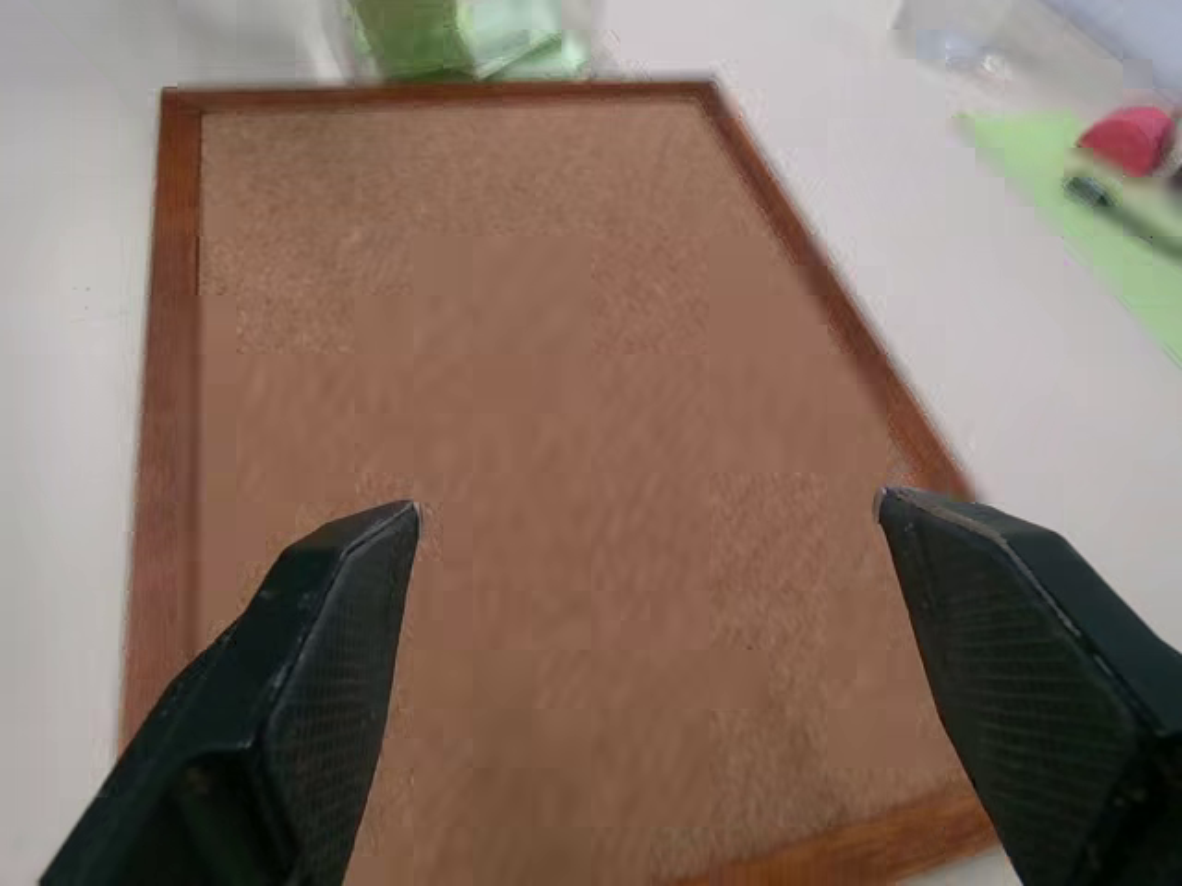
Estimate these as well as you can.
Suppose the image is cut in two down the middle and only the left piece is saved. Is the red pushpin in the saved piece?
no
To slide the red pushpin toward the centre of the photo, which side of it should I push, left or right?
right
With the least rotation, the arm should get the green note off the edge of the image. Should the camera yaw right or left?
left
